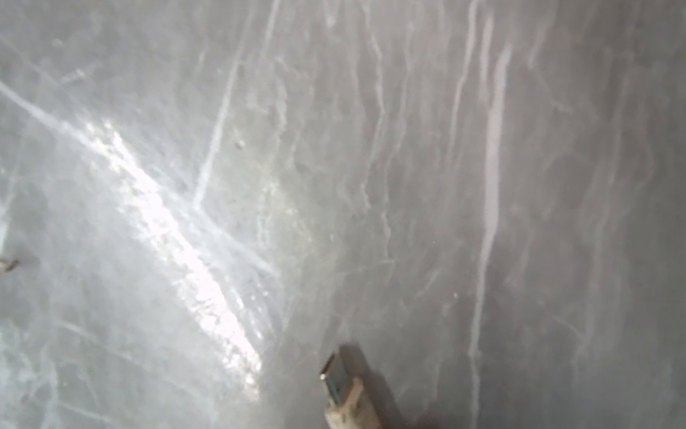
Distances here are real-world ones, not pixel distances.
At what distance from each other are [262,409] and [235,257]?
0.105ft

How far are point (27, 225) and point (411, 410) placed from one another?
86mm

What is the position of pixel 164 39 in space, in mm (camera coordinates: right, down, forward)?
(-33, -31, 86)

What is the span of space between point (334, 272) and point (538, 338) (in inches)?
1.75

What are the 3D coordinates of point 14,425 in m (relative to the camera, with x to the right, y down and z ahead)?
(-0.070, 0.043, 0.105)

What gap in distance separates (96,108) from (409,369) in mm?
79

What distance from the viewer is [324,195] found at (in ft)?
0.29

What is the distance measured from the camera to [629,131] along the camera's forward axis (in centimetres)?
8.0

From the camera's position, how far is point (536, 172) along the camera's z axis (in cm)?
8.4

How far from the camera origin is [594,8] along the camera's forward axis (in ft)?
0.25

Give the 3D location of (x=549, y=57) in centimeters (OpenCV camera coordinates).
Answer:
(3.9, -2.8, 8.0)

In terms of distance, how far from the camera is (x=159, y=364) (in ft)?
0.33

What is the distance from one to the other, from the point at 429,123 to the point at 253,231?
0.04m

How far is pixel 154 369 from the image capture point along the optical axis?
3.92 inches

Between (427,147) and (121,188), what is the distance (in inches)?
2.38

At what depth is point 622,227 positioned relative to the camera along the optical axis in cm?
8.4

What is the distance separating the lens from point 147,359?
0.326 ft

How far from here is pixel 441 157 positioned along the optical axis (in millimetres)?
85
